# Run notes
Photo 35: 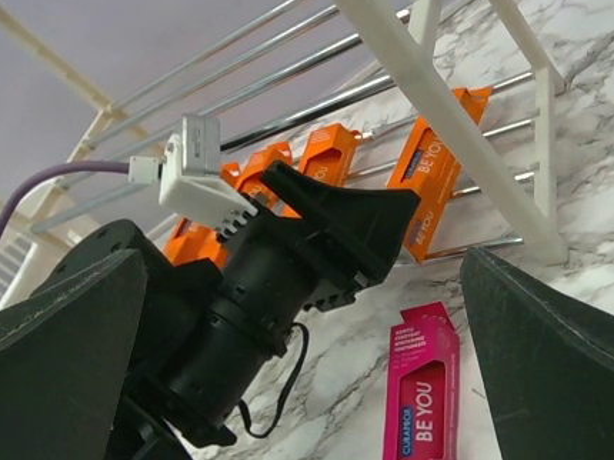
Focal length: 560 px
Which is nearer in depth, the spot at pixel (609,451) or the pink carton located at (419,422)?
the spot at pixel (609,451)
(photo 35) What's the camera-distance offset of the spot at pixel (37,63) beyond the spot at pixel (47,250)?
approx. 0.113 meters
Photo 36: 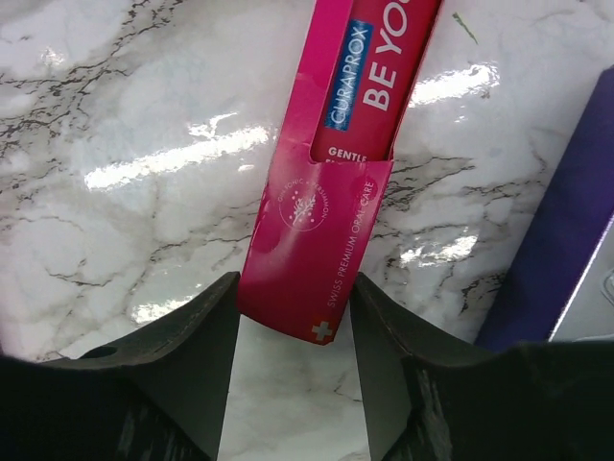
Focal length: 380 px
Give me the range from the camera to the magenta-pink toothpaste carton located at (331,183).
approx. 0.112 meters
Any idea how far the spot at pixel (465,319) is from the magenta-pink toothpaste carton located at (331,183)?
approx. 0.087 meters
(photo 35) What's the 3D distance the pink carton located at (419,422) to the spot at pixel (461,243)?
approx. 0.155 meters
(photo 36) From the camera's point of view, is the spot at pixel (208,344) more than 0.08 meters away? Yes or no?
yes
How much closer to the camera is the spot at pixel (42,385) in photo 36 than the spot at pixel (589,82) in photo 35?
0.416 meters
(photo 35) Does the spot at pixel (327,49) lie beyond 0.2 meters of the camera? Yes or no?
yes
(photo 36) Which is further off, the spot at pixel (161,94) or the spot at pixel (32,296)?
the spot at pixel (32,296)
